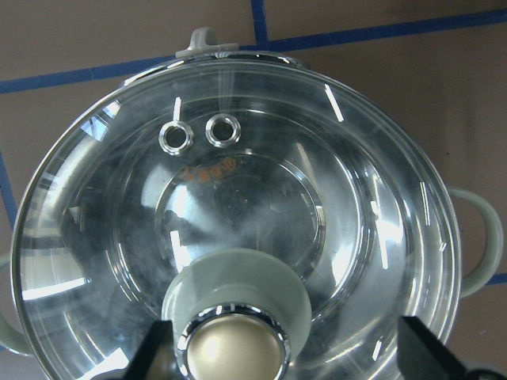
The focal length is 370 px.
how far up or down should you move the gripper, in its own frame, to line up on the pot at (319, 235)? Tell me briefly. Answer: The pot is 0.8 inches up.
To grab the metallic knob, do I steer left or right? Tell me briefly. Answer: left
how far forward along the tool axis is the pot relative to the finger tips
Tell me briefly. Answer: Looks like 3.5 inches.
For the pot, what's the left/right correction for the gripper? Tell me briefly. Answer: I'd say 1.2 inches to the right.
